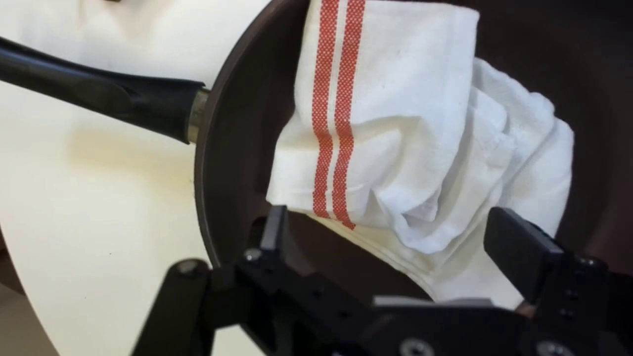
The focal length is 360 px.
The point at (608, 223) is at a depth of 23.8 cm.
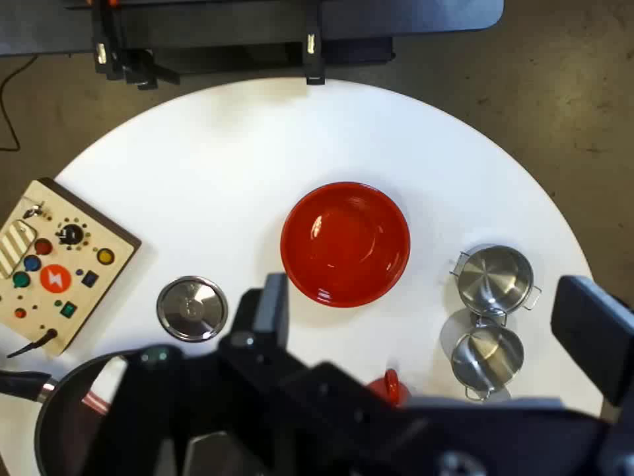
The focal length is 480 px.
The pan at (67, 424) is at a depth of 68.0 cm.
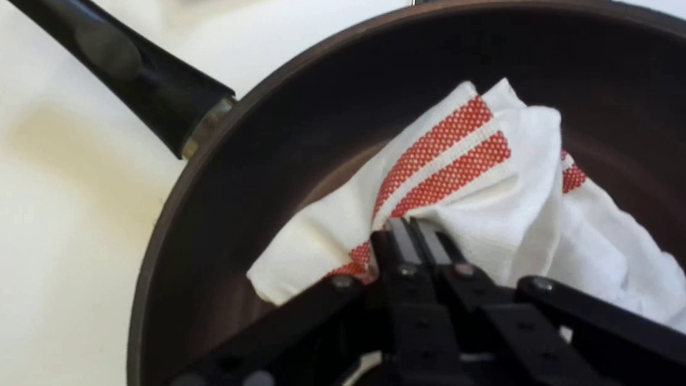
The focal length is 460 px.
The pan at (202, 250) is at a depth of 21.6 cm.
